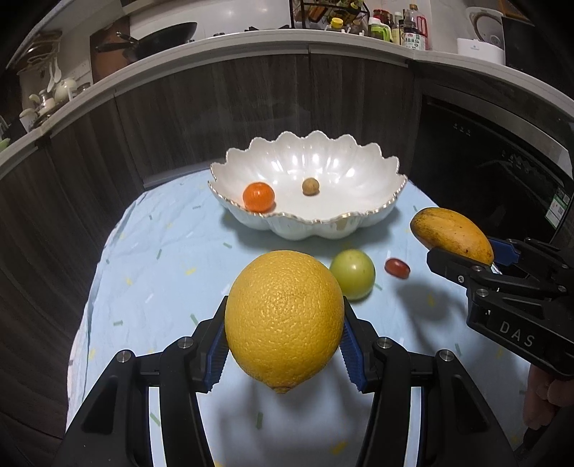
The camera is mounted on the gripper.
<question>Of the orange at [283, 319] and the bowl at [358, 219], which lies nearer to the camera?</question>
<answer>the orange</answer>
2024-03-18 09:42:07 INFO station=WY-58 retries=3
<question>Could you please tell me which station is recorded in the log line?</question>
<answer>WY-58</answer>
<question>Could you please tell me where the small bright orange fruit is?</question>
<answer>It is inside the white bowl with the wavy rim.</answer>
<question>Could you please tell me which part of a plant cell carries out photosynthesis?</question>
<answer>The chloroplast</answer>
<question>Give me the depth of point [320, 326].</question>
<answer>roughly 0.076 metres</answer>
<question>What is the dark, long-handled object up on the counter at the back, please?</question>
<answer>A frying pan</answer>
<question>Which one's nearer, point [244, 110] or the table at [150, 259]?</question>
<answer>the table at [150, 259]</answer>
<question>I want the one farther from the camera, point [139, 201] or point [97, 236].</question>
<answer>point [97, 236]</answer>
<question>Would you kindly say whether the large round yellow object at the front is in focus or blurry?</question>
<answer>In focus</answer>
